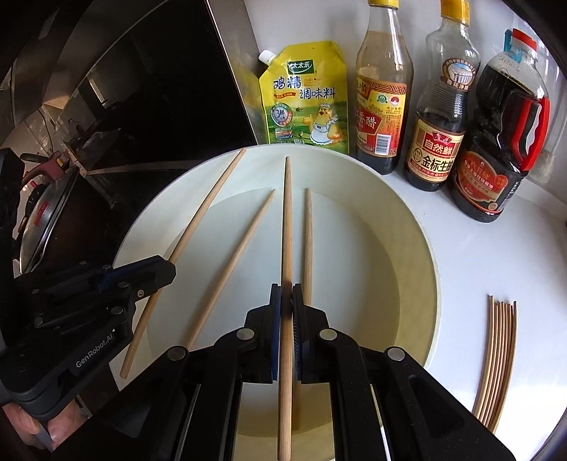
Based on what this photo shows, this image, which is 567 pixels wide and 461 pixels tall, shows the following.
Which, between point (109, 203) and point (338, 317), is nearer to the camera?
point (338, 317)

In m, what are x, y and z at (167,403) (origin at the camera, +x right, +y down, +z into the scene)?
(-0.033, 0.046, 0.042)

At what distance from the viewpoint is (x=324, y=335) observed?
0.246 feet

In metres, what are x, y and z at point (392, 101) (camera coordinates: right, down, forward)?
(0.113, -0.145, 0.173)

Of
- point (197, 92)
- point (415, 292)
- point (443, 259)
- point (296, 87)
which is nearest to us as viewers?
point (415, 292)

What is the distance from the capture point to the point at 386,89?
0.535ft

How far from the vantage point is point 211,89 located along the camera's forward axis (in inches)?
8.71

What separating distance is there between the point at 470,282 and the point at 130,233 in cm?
38.0

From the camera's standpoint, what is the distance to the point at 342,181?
0.20 meters

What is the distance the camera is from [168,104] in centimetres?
25.4

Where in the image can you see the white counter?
(496, 255)

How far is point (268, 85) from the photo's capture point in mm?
253

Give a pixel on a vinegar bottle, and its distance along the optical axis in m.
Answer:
(383, 89), 0.165 m

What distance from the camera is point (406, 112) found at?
0.19 metres

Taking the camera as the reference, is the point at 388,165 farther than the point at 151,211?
Yes

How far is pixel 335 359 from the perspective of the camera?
0.211ft

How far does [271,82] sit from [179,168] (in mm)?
242

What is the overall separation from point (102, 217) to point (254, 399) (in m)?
0.31

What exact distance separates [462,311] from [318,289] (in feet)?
0.53

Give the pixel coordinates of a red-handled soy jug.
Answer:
(503, 135)

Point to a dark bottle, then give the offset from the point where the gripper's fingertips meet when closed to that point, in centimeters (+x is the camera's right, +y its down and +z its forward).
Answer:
[439,106], offset (16.1, -17.7, 2.2)
